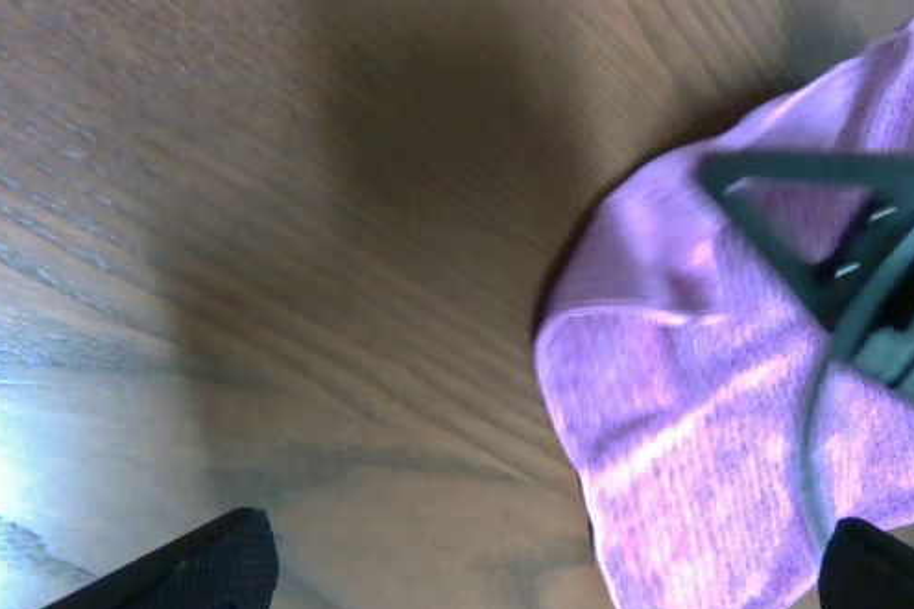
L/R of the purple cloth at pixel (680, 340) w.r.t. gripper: right
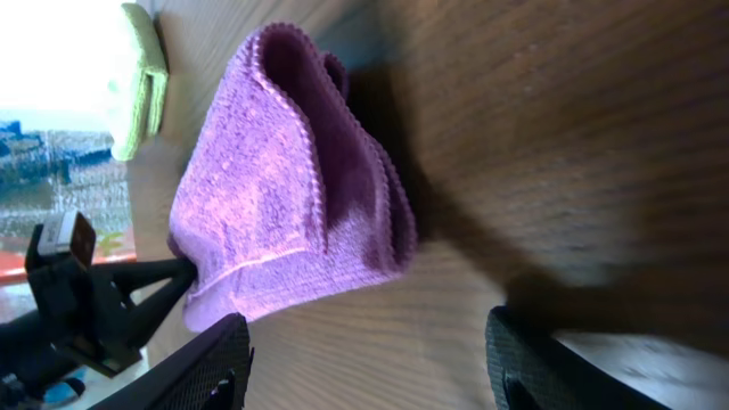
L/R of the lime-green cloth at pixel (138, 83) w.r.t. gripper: left
